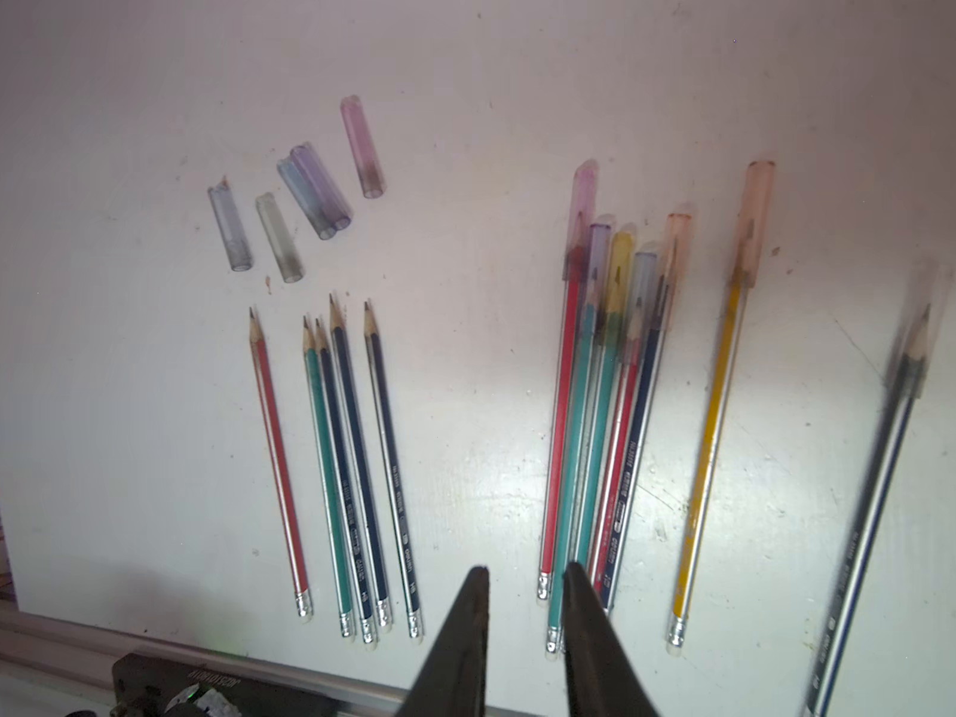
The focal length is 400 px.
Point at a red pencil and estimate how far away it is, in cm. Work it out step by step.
Pixel: (303, 601)
Edges: (252, 309), (306, 619)
Size in pixels = √((306 - 252)² + (619 - 309)²) = 315 px
True size ≈ 18.8 cm
Depth = focal length × true size / size in pixels = 400 × 18.8 / 315 = 23.9 cm
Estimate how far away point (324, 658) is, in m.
0.260
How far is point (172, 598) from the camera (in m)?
0.296
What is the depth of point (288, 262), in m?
0.241
